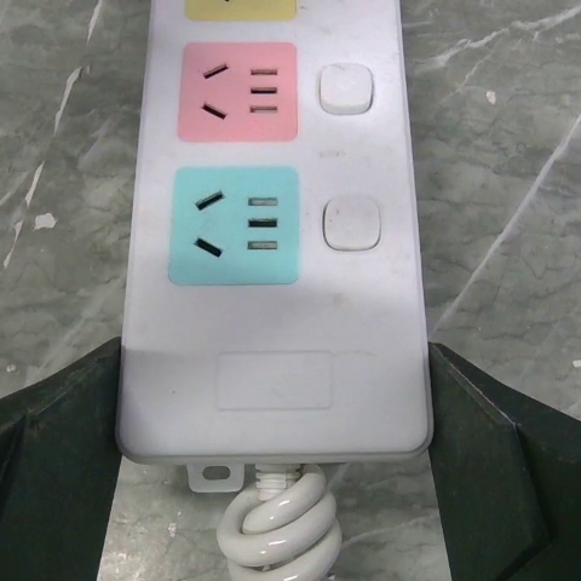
Quick check: how far is the white plastic power strip seen at (277, 375) from the pink block seen at (239, 84)?
Options: 5 cm | 2 cm | 1 cm | 9 cm
=> 9 cm
narrower than 4.5 cm, the pink block seen at (239, 84)?
Options: No | Yes
=> Yes
How wide does the hand have to open to take the socket seen at (235, 226)?
Options: 7 cm | 3 cm
=> 3 cm
closer to camera: the pink block seen at (239, 84) or the white plastic power strip seen at (277, 375)?
Options: the white plastic power strip | the pink block
=> the white plastic power strip
Where along the depth axis is the socket seen at (235, 226), counting from the camera?
Options: 14 cm | 24 cm | 8 cm
=> 14 cm
